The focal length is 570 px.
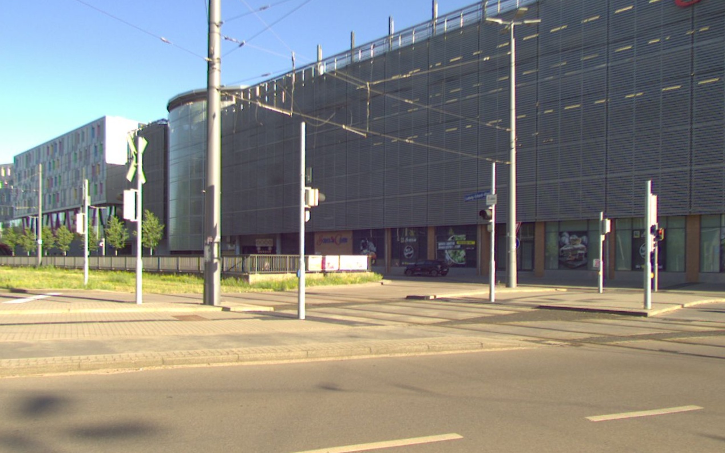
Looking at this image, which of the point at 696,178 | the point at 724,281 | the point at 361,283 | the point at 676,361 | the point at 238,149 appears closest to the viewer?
the point at 676,361

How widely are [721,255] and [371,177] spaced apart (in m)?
31.0

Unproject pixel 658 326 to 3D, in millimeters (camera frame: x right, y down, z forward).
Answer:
(5749, 1905, 11512)

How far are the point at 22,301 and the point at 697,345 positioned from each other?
12022 millimetres

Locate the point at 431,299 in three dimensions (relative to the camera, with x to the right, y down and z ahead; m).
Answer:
(1.93, 2.04, 16.42)

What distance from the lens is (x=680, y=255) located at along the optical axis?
1597 inches

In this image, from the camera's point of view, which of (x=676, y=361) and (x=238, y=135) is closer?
(x=676, y=361)

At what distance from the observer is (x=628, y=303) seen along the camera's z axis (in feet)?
52.0

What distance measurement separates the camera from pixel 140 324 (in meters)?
8.62

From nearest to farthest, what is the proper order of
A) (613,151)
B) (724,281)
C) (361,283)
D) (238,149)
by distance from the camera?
(361,283), (724,281), (613,151), (238,149)

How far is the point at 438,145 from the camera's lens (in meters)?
54.0

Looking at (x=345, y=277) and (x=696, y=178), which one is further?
(x=696, y=178)

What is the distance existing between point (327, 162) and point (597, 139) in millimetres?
29198

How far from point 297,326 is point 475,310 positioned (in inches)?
238

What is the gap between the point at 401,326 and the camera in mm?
9043

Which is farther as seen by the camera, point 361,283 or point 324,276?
point 324,276

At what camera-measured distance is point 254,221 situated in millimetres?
72494

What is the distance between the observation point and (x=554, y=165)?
4619 centimetres

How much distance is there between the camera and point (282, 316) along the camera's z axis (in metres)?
10.5

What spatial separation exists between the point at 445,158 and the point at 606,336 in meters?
44.4

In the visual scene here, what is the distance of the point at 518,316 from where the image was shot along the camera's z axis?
12.7m

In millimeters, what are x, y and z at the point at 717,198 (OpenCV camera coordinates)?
(22725, -1647, 38714)

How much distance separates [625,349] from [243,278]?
18.3 m
